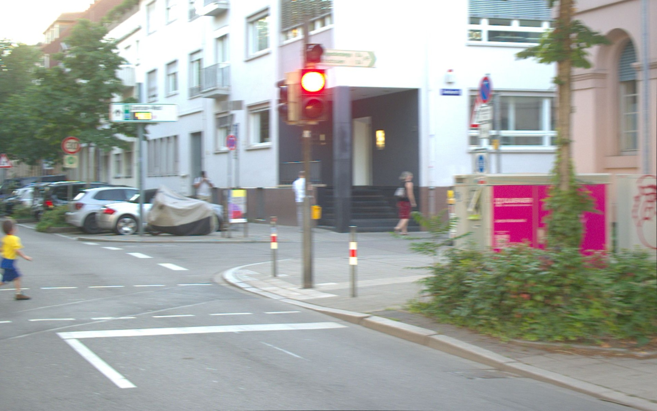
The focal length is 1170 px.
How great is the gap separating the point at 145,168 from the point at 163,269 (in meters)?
39.8

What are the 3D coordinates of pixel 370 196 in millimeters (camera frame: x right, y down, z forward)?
(1321, -163, 35529)

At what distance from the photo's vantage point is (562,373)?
32.6 ft

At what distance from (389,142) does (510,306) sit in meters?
24.7

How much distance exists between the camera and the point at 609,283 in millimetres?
10994

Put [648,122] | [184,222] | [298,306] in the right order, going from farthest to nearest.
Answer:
1. [184,222]
2. [648,122]
3. [298,306]

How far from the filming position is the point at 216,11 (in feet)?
144

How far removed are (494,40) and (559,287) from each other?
23543mm

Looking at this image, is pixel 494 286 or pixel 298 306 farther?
pixel 298 306

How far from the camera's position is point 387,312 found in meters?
13.6

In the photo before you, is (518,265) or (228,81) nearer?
(518,265)

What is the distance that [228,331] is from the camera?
502 inches

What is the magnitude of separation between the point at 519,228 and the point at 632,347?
3.24 meters

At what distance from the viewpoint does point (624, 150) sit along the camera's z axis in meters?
21.0

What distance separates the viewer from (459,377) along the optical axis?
9915 millimetres

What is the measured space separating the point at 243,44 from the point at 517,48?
12014mm

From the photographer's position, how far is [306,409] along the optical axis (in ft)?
27.3

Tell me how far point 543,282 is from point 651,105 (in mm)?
9572

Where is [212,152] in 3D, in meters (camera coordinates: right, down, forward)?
(-4.62, -1.96, 47.69)

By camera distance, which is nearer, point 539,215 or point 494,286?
point 494,286

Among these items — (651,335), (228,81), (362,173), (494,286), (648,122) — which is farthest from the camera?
(228,81)

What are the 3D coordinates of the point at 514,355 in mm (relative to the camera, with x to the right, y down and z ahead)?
(1732, 1405, 10765)

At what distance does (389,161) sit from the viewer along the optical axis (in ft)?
119
